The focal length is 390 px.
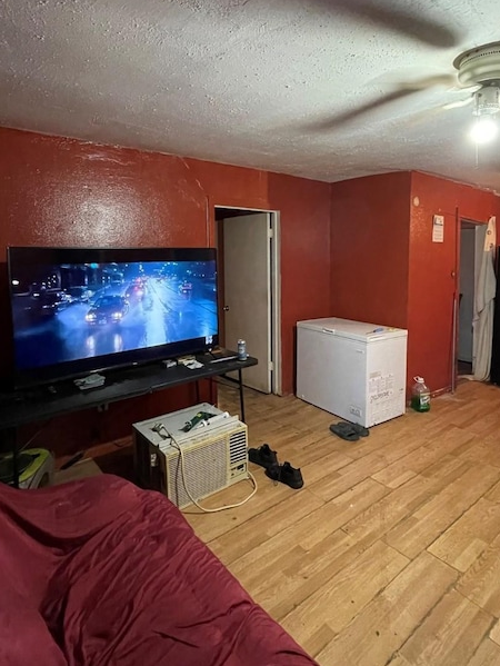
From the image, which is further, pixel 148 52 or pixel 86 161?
pixel 86 161

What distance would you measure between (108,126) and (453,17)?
6.16 ft

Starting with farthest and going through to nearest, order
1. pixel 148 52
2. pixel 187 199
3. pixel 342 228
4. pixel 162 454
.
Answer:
pixel 342 228, pixel 187 199, pixel 162 454, pixel 148 52

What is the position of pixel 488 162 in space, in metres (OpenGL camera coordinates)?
(1.95, 1.40, -2.94)

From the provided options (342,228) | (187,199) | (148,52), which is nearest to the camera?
(148,52)

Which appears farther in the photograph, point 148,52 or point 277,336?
point 277,336

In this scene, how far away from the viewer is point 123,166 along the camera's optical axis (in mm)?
2705

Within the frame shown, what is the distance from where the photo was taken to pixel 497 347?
429 centimetres

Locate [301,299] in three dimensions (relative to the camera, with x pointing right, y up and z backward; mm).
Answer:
(558, 381, -4103)

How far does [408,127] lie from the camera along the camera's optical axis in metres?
2.09

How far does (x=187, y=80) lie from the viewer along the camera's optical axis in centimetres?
155

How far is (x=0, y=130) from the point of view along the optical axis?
2.25 metres

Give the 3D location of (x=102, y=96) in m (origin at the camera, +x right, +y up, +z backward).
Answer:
(-0.70, 1.13, -1.75)

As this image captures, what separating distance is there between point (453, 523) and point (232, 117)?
2.56 m

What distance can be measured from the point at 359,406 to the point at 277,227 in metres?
1.83

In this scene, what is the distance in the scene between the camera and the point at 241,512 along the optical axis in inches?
95.1

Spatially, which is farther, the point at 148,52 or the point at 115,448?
the point at 115,448

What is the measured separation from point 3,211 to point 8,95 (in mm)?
796

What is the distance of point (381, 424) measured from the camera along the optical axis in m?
3.46

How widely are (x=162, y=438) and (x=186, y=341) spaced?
0.73 meters

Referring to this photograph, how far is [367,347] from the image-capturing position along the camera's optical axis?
128 inches

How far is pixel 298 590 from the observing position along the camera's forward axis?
1901mm

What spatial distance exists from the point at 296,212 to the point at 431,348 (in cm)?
194
